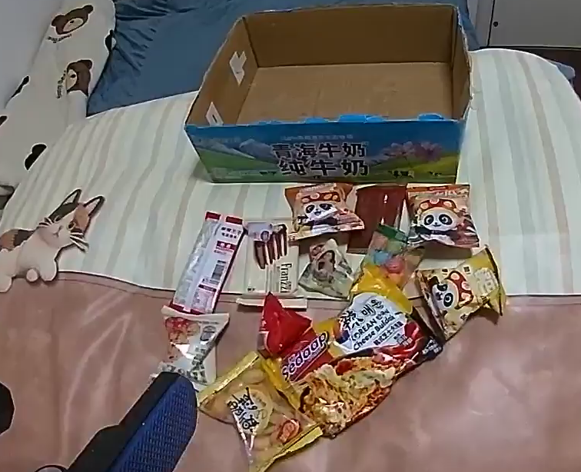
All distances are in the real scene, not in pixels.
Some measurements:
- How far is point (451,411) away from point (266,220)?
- Around 31.4 cm.
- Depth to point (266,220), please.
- Around 59.2 cm.
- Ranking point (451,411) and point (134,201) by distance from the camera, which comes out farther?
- Point (134,201).
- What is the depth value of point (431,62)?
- Around 67.8 cm.
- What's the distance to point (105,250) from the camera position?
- Around 60.3 cm.
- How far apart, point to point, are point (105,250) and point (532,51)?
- Around 213.8 cm.
